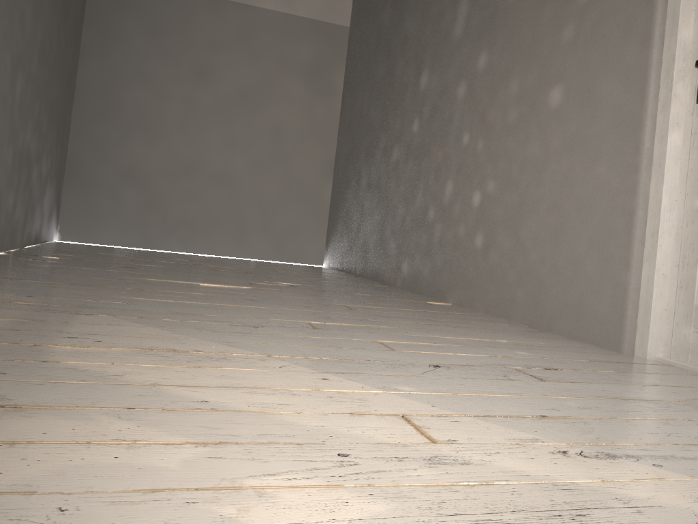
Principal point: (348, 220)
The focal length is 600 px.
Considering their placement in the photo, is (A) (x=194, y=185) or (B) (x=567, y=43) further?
(A) (x=194, y=185)

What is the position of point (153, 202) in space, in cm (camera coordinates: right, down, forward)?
(-194, -18, 599)

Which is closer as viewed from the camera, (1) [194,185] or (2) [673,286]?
(2) [673,286]

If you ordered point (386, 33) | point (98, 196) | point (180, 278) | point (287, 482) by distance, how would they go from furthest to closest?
point (98, 196)
point (386, 33)
point (180, 278)
point (287, 482)

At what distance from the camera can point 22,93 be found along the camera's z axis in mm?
3783

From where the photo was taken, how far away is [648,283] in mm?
2275

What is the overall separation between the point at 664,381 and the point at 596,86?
4.40 ft

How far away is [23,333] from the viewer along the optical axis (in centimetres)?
150

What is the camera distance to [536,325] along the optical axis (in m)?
2.83

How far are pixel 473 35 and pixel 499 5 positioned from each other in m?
0.30

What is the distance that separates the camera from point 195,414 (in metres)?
1.02

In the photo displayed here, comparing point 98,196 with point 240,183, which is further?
point 240,183

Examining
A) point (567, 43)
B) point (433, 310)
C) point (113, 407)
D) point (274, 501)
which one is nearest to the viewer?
point (274, 501)

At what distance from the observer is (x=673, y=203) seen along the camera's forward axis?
7.46ft

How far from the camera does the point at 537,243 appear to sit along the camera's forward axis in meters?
2.89

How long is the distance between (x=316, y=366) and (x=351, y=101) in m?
4.94

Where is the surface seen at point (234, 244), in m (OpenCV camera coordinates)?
(-1.19, 0.25, 6.23)

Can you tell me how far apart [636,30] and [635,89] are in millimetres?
248

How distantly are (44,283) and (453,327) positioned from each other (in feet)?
5.61

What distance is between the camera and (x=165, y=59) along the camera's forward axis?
6.02 m

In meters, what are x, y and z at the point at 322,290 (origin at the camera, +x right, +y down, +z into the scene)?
(-0.16, 0.41, 3.56)

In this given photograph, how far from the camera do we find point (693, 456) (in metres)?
1.09

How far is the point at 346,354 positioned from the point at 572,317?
1328 mm
